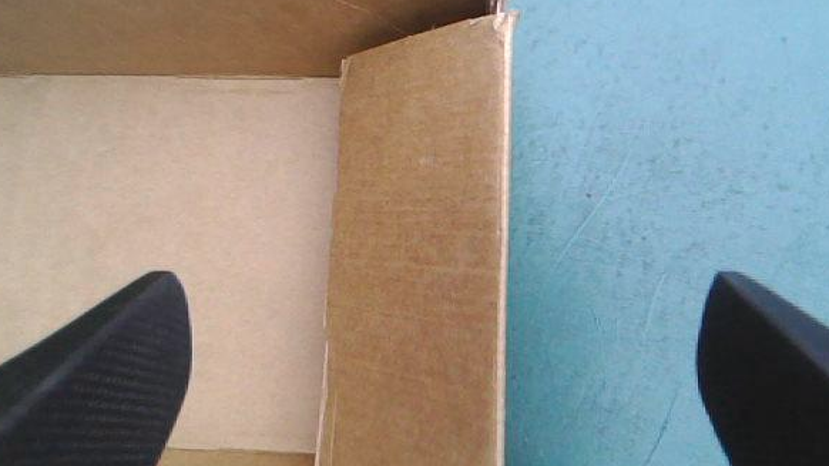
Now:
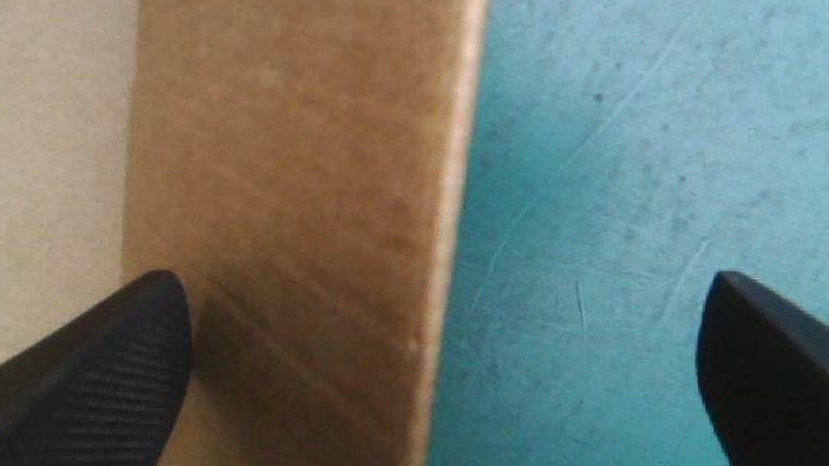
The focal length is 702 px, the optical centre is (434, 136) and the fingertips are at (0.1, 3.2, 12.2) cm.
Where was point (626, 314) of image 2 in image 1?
[624, 323]
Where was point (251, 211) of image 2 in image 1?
[419, 218]
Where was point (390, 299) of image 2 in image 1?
[487, 219]
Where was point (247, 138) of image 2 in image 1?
[414, 189]
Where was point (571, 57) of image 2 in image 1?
[570, 174]
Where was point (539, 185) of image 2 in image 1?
[562, 248]
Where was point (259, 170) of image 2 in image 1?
[423, 199]
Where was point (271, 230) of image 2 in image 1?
[430, 221]
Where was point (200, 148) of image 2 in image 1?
[386, 205]
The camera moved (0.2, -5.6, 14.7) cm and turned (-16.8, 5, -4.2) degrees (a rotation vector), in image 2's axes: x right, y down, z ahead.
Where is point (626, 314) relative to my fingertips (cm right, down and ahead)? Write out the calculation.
Match in image 1: (624, 323)
Lens distortion: small
Without the rotation = (624, 323) rotated by (16.8, -5, 4.2) degrees = (548, 122)
Shift in y = 122 − 314 = -192 px
Pixels from centre = 122 − 136 = -14 px
Depth = (focal length × move down − pixels from centre × move ahead) / shift = (702 × (-5.6) − (-14) × 14.7) / (-192) = (-3931.2 − (-205.8)) / (-192) = -3725.4 / (-192) = 19.4 cm
Right of the camera = (x − centre x) × depth / focal length = (626 − 434) × 19.4 / 702 = 5.3 cm
Down from the camera = (y − centre y) × depth / focal length = (314 − 136) × 19.4 / 702 = 4.9 cm
From the fingertips = (right, down, depth) − fingertips = (5.3, 4.9, 19.4) − (0.1, 3.2, 12.2) = (5.2, 1.7, 7.2) cm
Is that point where the fingertips would close? no
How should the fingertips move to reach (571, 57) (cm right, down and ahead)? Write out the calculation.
Match in image 1: (570, 174)
Lens distortion: small
Without the rotation = (570, 174) rotated by (16.8, -5, 4.2) degrees = (514, -26)
Shift in y = -26 − 57 = -83 px
Pixels from centre = -26 − 136 = -162 px
Depth = (focal length × move down − pixels from centre × move ahead) / shift = (702 × (-5.6) − (-162) × 14.7) / (-83) = (-3931.2 − (-2381.4)) / (-83) = -1549.8 / (-83) = 18.7 cm
Right of the camera = (x − centre x) × depth / focal length = (571 − 434) × 18.7 / 702 = 3.6 cm
Down from the camera = (y − centre y) × depth / focal length = (57 − 136) × 18.7 / 702 = -2.1 cm
From the fingertips = (right, down, depth) − fingertips = (3.6, -2.1, 18.7) − (0.1, 3.2, 12.2) = (3.5, -5.3, 6.5) cm
Is that point where the fingertips would close? no
